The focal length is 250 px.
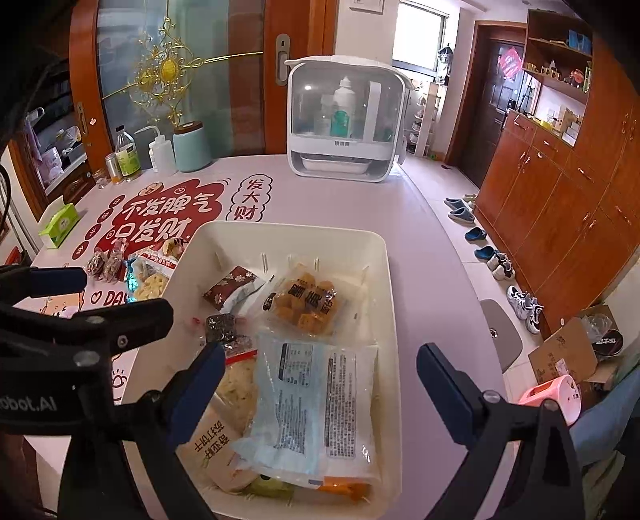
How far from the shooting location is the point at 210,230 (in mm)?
300

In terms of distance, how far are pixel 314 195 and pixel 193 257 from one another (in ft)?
1.014

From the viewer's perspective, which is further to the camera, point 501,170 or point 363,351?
point 501,170

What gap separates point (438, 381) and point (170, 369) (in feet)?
0.860

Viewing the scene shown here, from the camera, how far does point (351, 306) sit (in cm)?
29.4

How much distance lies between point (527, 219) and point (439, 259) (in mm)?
1501

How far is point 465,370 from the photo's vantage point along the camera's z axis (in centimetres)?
26.5

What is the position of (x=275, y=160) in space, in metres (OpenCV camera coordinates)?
(-0.127, -0.319, 0.618)

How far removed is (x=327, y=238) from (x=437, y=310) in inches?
7.50

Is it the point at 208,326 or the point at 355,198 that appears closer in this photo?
the point at 208,326

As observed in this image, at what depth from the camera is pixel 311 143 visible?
0.470 m

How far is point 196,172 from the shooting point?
57.8 cm

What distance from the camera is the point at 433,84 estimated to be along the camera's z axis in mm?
1979

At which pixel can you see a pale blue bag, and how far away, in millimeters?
[316,404], 191 millimeters

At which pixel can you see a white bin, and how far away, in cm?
(288, 230), 30.1 cm

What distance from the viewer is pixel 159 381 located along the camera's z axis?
19.9cm

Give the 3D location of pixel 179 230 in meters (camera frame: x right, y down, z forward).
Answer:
(-0.273, -0.088, 0.414)

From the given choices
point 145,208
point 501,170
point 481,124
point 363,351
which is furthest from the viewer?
point 481,124

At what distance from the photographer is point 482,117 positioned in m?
1.909
